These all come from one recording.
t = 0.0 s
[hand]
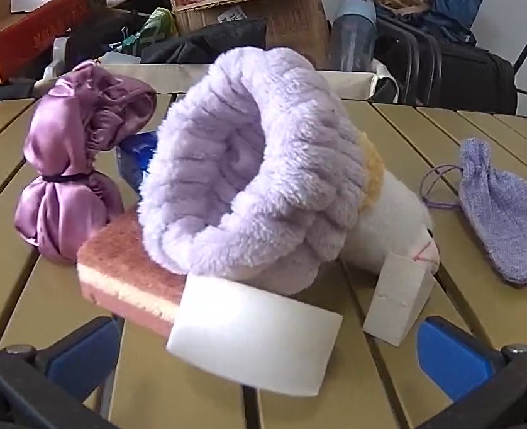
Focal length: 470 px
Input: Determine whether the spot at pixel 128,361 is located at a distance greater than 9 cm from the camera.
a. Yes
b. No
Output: a. Yes
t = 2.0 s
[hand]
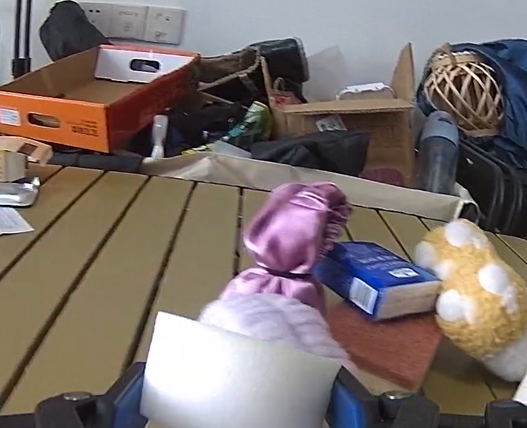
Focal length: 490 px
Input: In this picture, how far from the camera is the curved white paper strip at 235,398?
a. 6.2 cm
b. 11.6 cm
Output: b. 11.6 cm
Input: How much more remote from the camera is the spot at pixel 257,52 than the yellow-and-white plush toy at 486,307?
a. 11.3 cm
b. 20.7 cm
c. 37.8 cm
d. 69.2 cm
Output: d. 69.2 cm
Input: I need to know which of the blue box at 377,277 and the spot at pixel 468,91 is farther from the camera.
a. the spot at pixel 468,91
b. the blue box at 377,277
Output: a. the spot at pixel 468,91
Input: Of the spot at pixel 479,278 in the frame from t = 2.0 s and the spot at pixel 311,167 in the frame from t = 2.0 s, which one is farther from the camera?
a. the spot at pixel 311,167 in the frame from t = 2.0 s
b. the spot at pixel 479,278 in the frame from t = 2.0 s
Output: a. the spot at pixel 311,167 in the frame from t = 2.0 s
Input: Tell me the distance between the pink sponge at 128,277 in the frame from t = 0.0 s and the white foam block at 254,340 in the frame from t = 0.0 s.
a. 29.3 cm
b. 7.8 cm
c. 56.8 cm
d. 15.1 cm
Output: b. 7.8 cm
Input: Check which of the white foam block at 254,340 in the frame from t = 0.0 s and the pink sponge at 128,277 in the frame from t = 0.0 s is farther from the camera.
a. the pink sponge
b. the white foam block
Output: a. the pink sponge
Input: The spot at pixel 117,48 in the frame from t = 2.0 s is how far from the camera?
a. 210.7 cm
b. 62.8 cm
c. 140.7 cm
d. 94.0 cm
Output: d. 94.0 cm
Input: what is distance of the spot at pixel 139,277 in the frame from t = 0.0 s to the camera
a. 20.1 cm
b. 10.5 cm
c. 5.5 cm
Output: a. 20.1 cm
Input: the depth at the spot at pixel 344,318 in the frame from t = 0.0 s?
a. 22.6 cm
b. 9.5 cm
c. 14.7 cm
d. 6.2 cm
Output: a. 22.6 cm
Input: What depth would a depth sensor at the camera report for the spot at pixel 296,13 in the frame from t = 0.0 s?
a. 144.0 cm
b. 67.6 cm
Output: b. 67.6 cm
